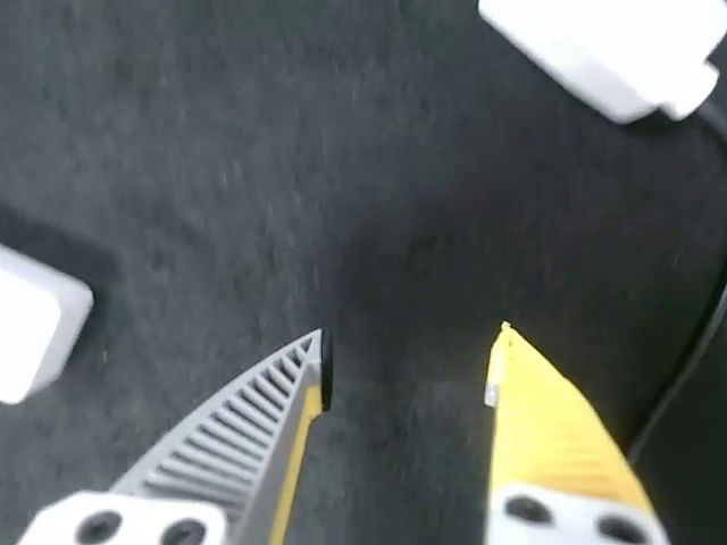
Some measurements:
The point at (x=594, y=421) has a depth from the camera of 91 millimeters.
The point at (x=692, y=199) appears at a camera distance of 137 millimeters.
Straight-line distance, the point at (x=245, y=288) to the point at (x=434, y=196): 57 millimeters.
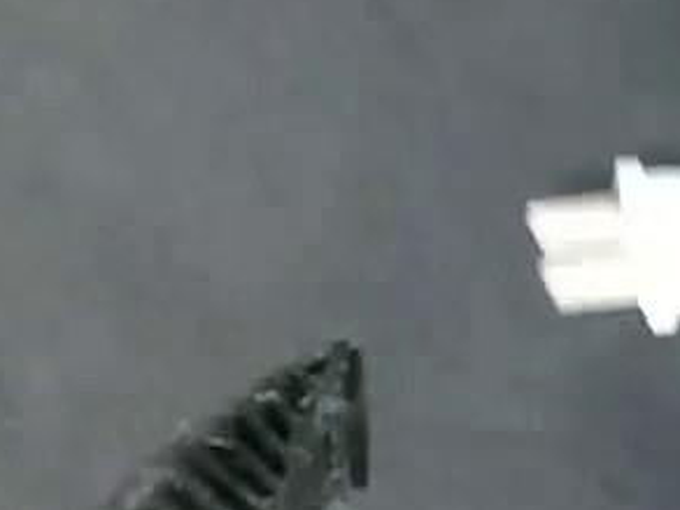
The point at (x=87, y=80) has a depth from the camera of 179 millimeters.
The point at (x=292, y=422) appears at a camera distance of 112 millimeters.
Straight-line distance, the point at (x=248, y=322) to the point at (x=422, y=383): 34 millimeters.
